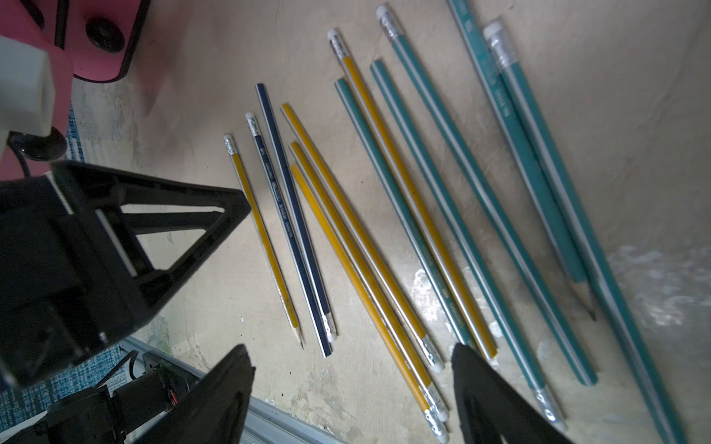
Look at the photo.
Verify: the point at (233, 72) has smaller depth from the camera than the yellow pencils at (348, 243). no
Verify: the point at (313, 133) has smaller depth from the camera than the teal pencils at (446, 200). no
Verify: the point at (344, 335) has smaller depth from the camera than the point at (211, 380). no
